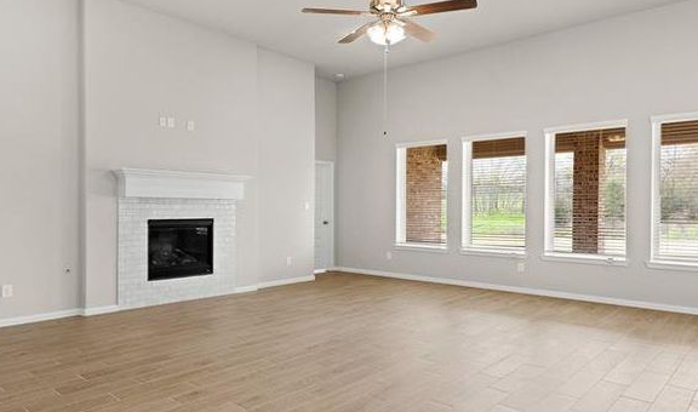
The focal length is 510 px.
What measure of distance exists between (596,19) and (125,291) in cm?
669

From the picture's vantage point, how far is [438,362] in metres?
3.96

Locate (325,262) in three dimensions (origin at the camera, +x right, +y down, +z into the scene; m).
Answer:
(-0.46, 1.08, 9.60)

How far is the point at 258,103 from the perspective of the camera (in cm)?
775

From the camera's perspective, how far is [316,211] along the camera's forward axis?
951 centimetres

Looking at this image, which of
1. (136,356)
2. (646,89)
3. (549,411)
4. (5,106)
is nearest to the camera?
(549,411)

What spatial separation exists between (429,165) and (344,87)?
238 cm

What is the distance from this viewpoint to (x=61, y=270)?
5.47 metres

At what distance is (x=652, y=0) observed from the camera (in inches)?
237

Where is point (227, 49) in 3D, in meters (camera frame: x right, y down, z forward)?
(-1.70, -2.17, 7.07)

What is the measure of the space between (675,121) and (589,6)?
1691 mm

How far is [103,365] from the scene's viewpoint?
3775 mm

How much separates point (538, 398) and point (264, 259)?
5.18m

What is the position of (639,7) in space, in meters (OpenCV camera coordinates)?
(3.42, -2.33, 6.24)

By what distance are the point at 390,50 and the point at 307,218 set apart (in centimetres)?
296

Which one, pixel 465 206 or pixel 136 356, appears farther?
pixel 465 206

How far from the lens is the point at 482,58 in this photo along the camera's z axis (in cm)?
778

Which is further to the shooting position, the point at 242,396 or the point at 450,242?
the point at 450,242

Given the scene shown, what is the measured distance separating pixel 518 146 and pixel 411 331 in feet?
12.4

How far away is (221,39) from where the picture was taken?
22.9ft

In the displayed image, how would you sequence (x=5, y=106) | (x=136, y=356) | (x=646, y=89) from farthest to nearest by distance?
(x=646, y=89) > (x=5, y=106) > (x=136, y=356)

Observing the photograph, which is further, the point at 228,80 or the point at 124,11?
the point at 228,80

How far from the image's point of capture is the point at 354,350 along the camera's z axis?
14.0 ft
